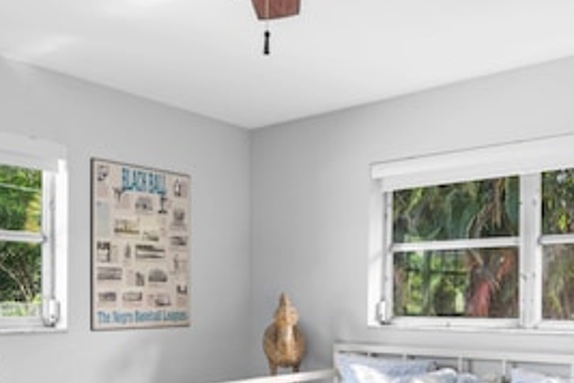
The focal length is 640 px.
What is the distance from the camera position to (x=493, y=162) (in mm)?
3189

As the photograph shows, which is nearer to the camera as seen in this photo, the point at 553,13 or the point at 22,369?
the point at 553,13

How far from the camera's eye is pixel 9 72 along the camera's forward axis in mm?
3433

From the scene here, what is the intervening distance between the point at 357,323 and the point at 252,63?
1505mm

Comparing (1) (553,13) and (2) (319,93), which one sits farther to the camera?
(2) (319,93)

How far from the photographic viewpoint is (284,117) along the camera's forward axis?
13.5 feet

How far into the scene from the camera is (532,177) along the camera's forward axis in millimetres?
3113

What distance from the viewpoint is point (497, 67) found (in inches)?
122

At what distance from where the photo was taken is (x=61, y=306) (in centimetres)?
344

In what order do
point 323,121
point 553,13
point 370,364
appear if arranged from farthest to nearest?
1. point 323,121
2. point 370,364
3. point 553,13

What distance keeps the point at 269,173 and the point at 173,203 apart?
26.4 inches

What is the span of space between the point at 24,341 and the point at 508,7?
2.66 meters

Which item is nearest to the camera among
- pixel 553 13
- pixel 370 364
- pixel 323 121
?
pixel 553 13

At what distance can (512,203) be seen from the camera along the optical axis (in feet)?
10.4

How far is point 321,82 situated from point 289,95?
0.29 metres

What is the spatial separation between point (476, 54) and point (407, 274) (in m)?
1.29

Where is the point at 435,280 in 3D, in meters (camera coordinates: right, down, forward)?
(0.83, 0.50, 3.47)

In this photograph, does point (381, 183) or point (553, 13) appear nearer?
point (553, 13)

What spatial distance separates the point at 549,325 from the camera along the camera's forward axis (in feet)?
9.52

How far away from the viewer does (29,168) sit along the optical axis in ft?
11.5

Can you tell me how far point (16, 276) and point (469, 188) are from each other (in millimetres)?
2343

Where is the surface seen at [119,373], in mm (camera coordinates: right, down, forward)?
(-888, 997, 3574)

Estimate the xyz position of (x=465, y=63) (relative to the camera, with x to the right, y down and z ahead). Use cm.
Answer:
(86, -60, 308)
